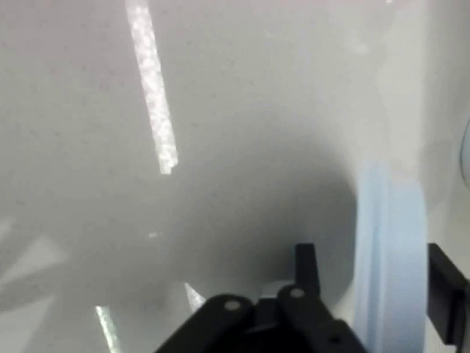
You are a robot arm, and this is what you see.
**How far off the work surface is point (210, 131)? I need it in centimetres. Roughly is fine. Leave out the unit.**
0

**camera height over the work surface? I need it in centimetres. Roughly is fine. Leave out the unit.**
12

